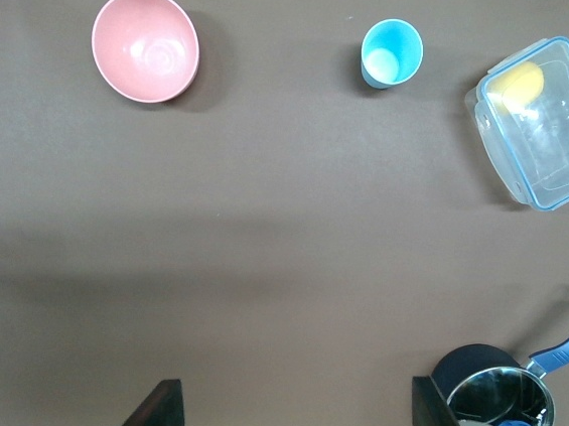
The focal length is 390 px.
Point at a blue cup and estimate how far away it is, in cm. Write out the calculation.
Location: (393, 44)
Opposite edges: (392, 19), (392, 85)
Size in the image = 85 - 19 = 66 px
Real size ~ 8.8 cm
Depth = focal length * real size / size in the image = 390 * 8.8 / 66 = 52.0 cm
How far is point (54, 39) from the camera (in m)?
0.538
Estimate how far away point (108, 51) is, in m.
0.506
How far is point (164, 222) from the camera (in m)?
0.589
